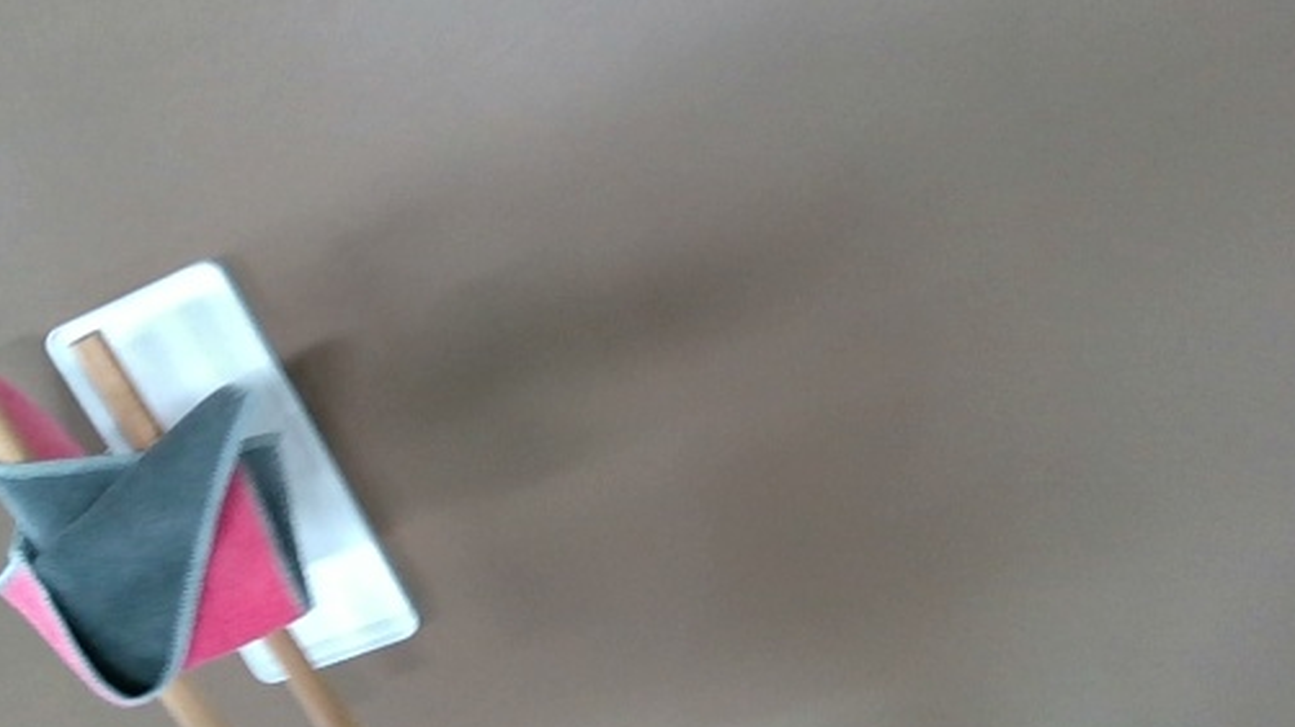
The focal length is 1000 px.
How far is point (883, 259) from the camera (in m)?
0.48
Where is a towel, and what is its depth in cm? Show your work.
Location: (150, 560)
Edge pixels: (13, 539), (281, 472)
Apparent span = sqrt((281 - 13)**2 + (539 - 472)**2) = 276 px
Actual span ~ 11.4 cm
Distance = focal length * actual span / apparent span = 1000 * 11.4 / 276 = 41.3 cm
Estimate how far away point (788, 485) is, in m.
0.53
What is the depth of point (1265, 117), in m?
0.44
